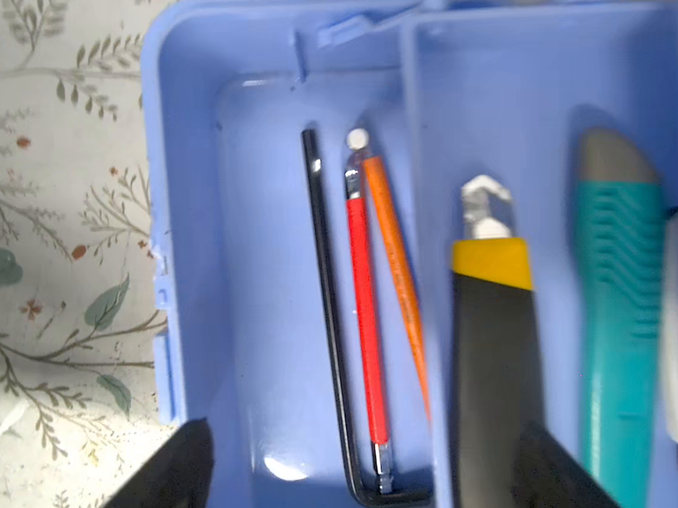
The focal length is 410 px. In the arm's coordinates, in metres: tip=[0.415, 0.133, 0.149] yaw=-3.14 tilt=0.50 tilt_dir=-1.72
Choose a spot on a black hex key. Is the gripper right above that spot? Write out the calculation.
Black hex key: at (328, 298)
Going straight down, the gripper lands at: (338, 316)
Offset right in the picture: about -0.005 m
Offset up in the picture: about 0.009 m
Picture right, in the arm's axes = (cos(yaw), sin(yaw)) = (cos(-3.14), sin(-3.14)) = (-1.000, -0.002)
Picture up, in the arm's axes = (-sin(yaw), cos(yaw)) = (0.002, -1.000)
Move = offset right * picture right + offset up * picture up = -0.005 * (-1.000, -0.002) + 0.009 * (0.002, -1.000) = (0.005, -0.009) m
Goal = tip + move = (0.415, 0.133) + (0.005, -0.009) = (0.420, 0.124) m
Distance to move = sqrt(0.005^2 + (-0.009)^2) = 0.010 m
Lined up (within 0.02 m)? 0.010 < 0.02, so yes
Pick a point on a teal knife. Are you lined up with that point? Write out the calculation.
Teal knife: at (619, 312)
Going straight down, the gripper lands at: (338, 316)
Offset right in the picture: about 0.103 m
Offset up in the picture: about 0.016 m
Picture right, in the arm's axes = (cos(yaw), sin(yaw)) = (cos(-3.14), sin(-3.14)) = (-1.000, -0.002)
Picture up, in the arm's axes = (-sin(yaw), cos(yaw)) = (0.002, -1.000)
Move = offset right * picture right + offset up * picture up = 0.103 * (-1.000, -0.002) + 0.016 * (0.002, -1.000) = (-0.103, -0.016) m
Goal = tip + move = (0.415, 0.133) + (-0.103, -0.016) = (0.312, 0.117) m
Distance to move = sqrt((-0.103)^2 + (-0.016)^2) = 0.104 m
Lined up (within 0.02 m)? 0.104 >= 0.02, so no
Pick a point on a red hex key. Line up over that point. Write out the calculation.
Red hex key: at (367, 323)
Going straight down, the gripper lands at: (338, 316)
Offset right in the picture: about 0.016 m
Offset up in the picture: about -0.003 m
Picture right, in the arm's axes = (cos(yaw), sin(yaw)) = (cos(-3.14), sin(-3.14)) = (-1.000, -0.002)
Picture up, in the arm's axes = (-sin(yaw), cos(yaw)) = (0.002, -1.000)
Move = offset right * picture right + offset up * picture up = 0.016 * (-1.000, -0.002) + (-0.003) * (0.002, -1.000) = (-0.016, 0.003) m
Goal = tip + move = (0.415, 0.133) + (-0.016, 0.003) = (0.399, 0.136) m
Distance to move = sqrt((-0.016)^2 + 0.003^2) = 0.016 m
Already lined up (within 0.02 m)? 0.016 < 0.02, so yes
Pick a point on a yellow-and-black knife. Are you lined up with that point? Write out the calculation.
Yellow-and-black knife: at (493, 336)
Going straight down, the gripper lands at: (338, 316)
Offset right in the picture: about 0.053 m
Offset up in the picture: about 0.009 m (measured parallel to the ground, though from here the point appears below the landing spot)
Picture right, in the arm's axes = (cos(yaw), sin(yaw)) = (cos(-3.14), sin(-3.14)) = (-1.000, -0.002)
Picture up, in the arm's axes = (-sin(yaw), cos(yaw)) = (0.002, -1.000)
Move = offset right * picture right + offset up * picture up = 0.053 * (-1.000, -0.002) + 0.009 * (0.002, -1.000) = (-0.053, -0.009) m
Goal = tip + move = (0.415, 0.133) + (-0.053, -0.009) = (0.362, 0.124) m
Distance to move = sqrt((-0.053)^2 + (-0.009)^2) = 0.054 m
Lined up (within 0.02 m)? 0.054 >= 0.02, so no
